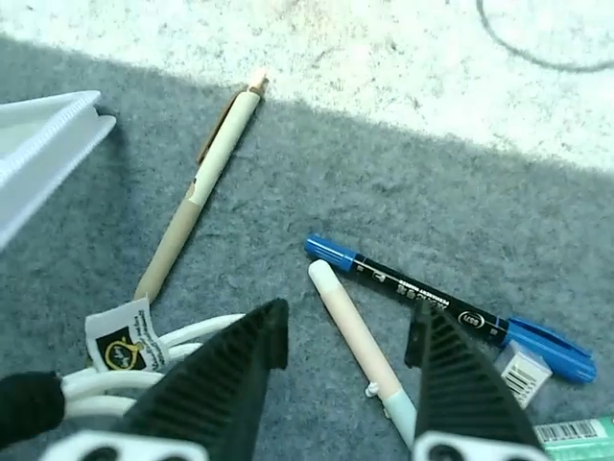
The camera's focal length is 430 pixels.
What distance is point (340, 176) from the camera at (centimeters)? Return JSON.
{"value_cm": 21.9}
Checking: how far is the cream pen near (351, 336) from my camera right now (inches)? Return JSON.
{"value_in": 8.0}
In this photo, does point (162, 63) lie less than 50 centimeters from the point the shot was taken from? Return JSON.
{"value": true}
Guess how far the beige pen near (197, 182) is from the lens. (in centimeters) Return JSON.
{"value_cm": 22.2}
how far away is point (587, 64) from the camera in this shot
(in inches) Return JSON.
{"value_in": 8.1}
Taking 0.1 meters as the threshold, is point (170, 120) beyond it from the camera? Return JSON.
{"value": true}
